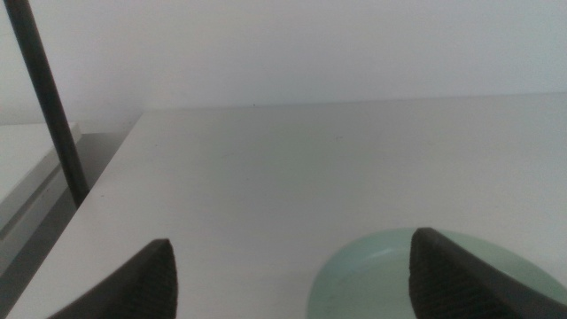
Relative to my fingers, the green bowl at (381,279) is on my right.
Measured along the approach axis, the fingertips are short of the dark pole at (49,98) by 27.2 cm.
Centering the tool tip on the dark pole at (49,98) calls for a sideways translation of 22.2 cm to the left.
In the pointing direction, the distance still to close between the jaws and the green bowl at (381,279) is 16.1 cm.
